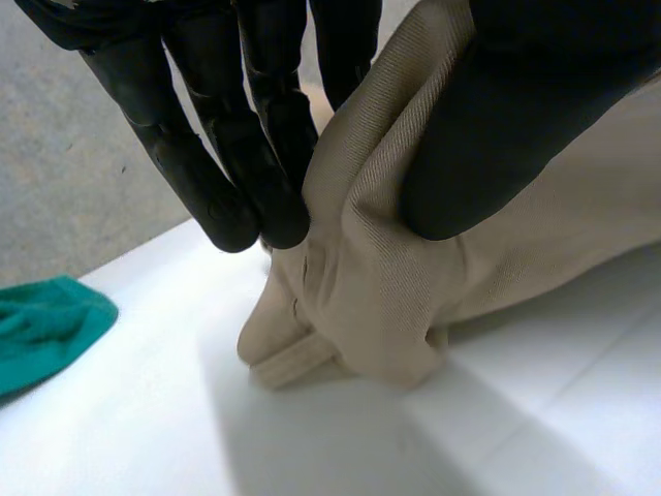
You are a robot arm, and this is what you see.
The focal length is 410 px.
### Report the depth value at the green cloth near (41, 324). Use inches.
12.0

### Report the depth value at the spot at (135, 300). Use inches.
13.9

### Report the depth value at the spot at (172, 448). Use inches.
7.5

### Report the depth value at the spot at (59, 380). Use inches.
10.9

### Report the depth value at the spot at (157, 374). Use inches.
9.7

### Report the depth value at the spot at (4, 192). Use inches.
19.7

